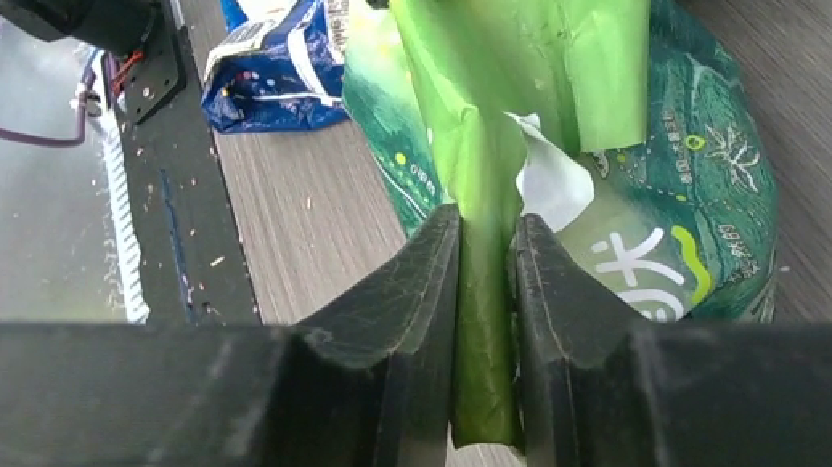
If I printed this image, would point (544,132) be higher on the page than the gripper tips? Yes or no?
Yes.

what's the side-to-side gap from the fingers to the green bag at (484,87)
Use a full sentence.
The sideways correction needed to align the end effector with the green bag at (484,87) is 0.001 m to the left.

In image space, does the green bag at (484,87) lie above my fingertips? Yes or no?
Yes.

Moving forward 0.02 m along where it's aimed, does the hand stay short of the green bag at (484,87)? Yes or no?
Yes.

